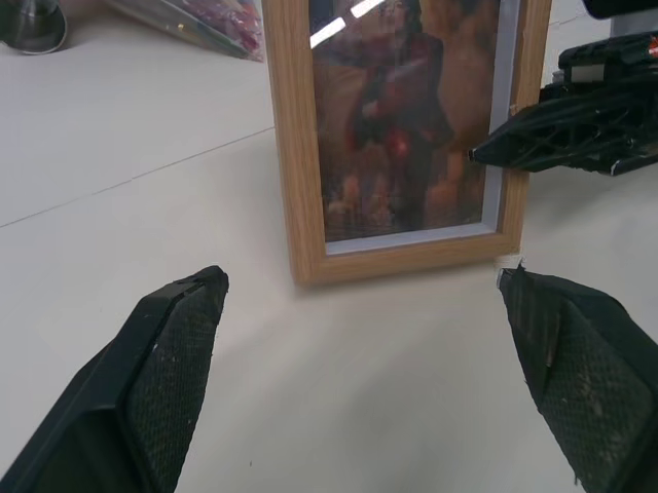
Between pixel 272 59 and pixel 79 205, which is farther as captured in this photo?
pixel 79 205

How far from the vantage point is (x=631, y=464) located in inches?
2.40

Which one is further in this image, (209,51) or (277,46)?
(209,51)

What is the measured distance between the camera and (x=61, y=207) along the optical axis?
0.932ft

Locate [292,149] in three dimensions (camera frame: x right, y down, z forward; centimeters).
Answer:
(-1.7, -4.6, 19.0)

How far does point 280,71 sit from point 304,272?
0.324 ft

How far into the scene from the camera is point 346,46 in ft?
0.593

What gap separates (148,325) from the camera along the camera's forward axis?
7.0 centimetres

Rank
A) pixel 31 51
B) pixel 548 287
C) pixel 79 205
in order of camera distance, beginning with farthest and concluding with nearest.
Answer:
pixel 31 51, pixel 79 205, pixel 548 287

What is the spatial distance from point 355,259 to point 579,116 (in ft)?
0.420

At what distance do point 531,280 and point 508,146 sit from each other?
0.132 metres

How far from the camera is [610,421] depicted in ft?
0.207

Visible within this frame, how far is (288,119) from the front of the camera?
0.604ft

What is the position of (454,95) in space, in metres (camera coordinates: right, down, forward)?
(0.062, -0.076, 0.200)

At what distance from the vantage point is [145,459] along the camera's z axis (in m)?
0.062

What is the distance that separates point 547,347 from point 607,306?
0.046ft

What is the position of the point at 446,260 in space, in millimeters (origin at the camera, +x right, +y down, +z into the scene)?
(66, 7, 229)

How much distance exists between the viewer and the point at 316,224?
0.679 ft

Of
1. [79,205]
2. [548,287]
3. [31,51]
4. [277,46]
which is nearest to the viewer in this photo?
[548,287]

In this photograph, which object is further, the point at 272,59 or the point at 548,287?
the point at 272,59

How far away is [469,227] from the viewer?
0.231 m

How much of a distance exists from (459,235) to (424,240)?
0.021 meters

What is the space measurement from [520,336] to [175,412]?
0.075 meters
